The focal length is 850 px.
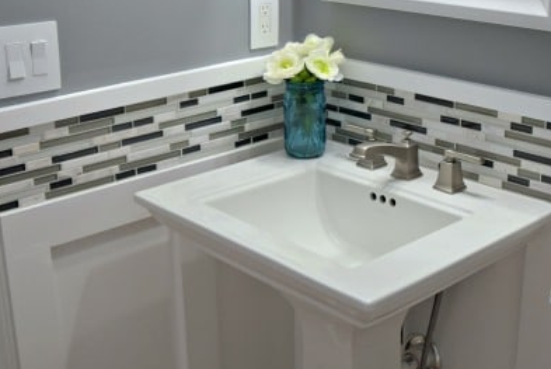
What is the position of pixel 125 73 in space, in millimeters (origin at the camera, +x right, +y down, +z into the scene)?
(-292, -216, 1646)

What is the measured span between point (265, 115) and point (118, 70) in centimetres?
40

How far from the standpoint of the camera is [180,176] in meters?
1.78

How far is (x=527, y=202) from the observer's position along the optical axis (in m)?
1.54

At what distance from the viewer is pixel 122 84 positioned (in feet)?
5.38

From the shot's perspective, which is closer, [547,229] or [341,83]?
[547,229]

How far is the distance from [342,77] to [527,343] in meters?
0.67

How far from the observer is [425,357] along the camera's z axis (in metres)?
1.75

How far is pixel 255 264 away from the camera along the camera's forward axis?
1401 mm

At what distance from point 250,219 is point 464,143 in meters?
0.45

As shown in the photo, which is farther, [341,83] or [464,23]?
[341,83]

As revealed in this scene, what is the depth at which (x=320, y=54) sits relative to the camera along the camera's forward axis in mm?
1744

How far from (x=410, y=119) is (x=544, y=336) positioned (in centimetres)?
50

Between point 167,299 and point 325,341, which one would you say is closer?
point 325,341

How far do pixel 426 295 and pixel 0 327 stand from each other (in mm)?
791

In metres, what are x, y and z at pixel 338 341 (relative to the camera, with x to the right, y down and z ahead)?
(0.11, 0.26, 1.42)

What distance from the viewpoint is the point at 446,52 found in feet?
5.36

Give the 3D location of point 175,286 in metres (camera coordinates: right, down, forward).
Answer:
(-0.21, 0.22, 1.85)

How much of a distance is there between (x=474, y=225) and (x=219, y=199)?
49cm

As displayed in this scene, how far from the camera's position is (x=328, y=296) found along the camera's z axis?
50.0 inches

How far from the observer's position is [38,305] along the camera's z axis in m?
1.62
